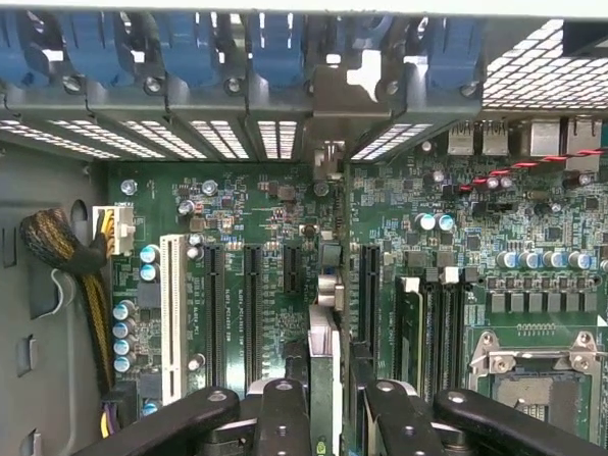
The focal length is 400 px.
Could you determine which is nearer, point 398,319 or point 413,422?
point 413,422

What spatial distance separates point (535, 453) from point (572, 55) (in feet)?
0.28

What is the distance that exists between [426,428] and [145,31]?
0.359 feet

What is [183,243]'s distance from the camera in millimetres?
201

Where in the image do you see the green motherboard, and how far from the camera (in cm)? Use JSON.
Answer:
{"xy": [546, 216], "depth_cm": 21.8}

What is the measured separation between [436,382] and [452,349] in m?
0.02

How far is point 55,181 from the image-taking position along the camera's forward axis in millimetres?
170

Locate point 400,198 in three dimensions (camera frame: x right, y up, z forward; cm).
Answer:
(5.1, 1.6, 21.4)

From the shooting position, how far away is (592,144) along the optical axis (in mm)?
189

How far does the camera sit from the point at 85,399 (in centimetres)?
19.3

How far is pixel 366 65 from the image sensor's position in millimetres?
104

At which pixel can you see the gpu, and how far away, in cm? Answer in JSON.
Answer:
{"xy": [324, 374], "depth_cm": 12.9}

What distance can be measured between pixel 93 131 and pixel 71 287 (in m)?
0.07

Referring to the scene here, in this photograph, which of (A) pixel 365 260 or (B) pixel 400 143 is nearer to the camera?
(B) pixel 400 143

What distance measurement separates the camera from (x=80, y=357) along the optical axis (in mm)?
189

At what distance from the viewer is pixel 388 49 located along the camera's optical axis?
102mm

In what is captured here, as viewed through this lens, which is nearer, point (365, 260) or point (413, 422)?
point (413, 422)

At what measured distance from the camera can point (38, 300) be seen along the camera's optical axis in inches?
6.20

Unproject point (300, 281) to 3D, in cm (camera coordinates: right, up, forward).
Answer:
(-0.2, -2.8, 21.0)
